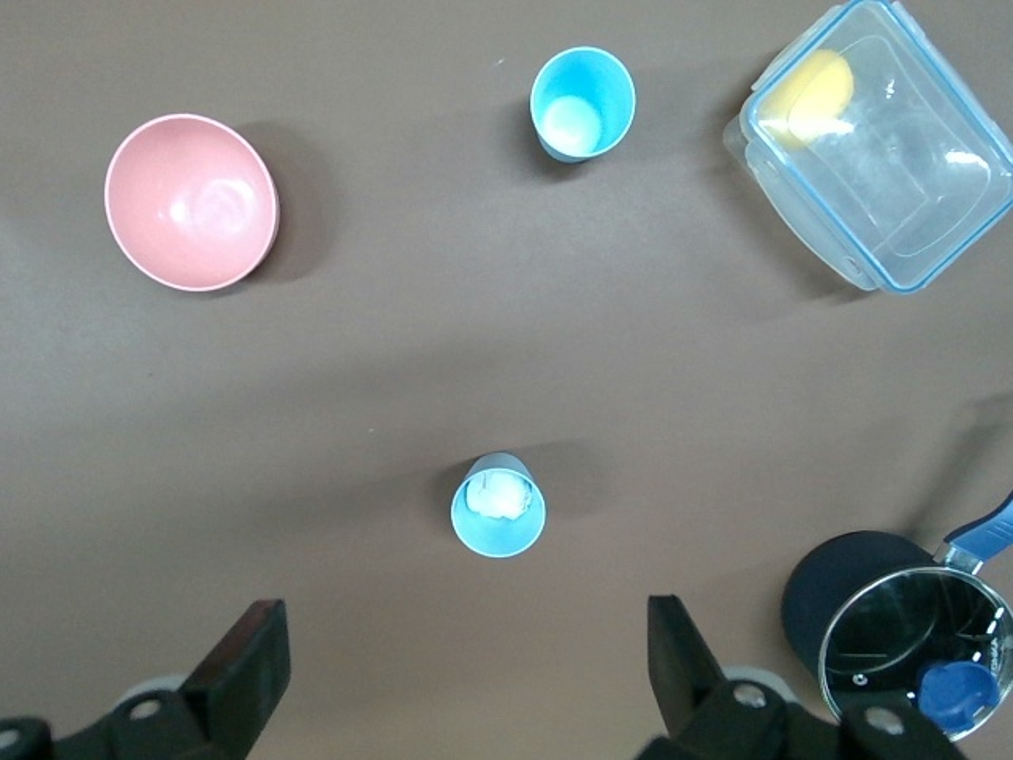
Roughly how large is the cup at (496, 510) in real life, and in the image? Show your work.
Physical span ≈ 8.2 cm
Edge pixels: (464, 543), (531, 476)
Span in pixels = sqrt((531 - 464)^2 + (543 - 476)^2) = 95 px
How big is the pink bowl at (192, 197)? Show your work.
Physical span ≈ 13.7 cm
Edge pixels: (132, 261), (249, 144)
Span in pixels = sqrt((249 - 132)^2 + (261 - 144)^2) = 165 px
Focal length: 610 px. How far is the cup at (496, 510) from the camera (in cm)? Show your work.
Distance from the camera = focal length * physical span / span in pixels = 610 * 8.2 / 95 = 52.7 cm
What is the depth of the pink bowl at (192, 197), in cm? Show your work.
Distance from the camera = focal length * physical span / span in pixels = 610 * 13.7 / 165 = 50.6 cm
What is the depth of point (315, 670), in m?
0.606
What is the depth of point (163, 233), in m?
0.518
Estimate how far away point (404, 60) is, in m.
0.513
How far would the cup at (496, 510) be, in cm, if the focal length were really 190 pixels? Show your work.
Distance from the camera = focal length * physical span / span in pixels = 190 * 8.2 / 95 = 16.4 cm
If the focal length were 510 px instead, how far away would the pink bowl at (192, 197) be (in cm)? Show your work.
Distance from the camera = focal length * physical span / span in pixels = 510 * 13.7 / 165 = 42.3 cm
